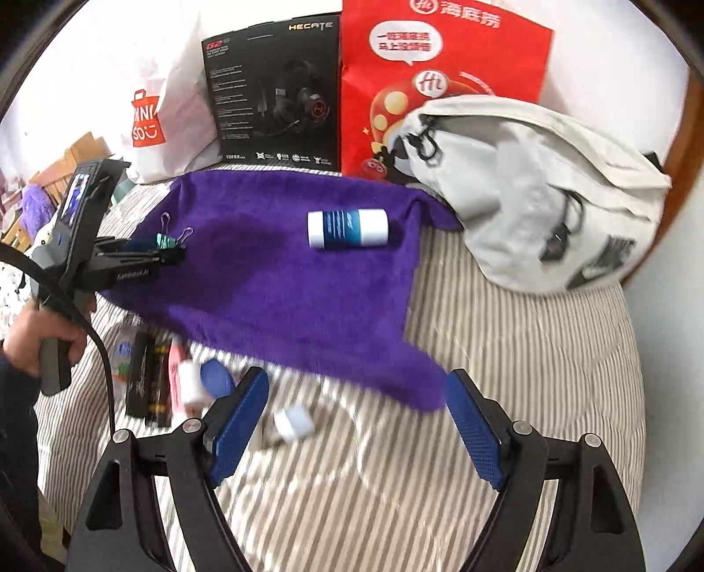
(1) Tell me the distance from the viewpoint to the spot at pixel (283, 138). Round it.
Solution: 13 inches.
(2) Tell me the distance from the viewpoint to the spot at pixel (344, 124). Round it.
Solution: 11 inches.
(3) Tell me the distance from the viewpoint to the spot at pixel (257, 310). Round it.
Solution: 9 inches.
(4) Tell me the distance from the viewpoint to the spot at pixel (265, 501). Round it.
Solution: 6 inches.
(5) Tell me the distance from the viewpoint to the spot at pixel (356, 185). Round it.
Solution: 11 inches.
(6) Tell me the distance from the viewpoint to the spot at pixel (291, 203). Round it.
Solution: 12 inches.
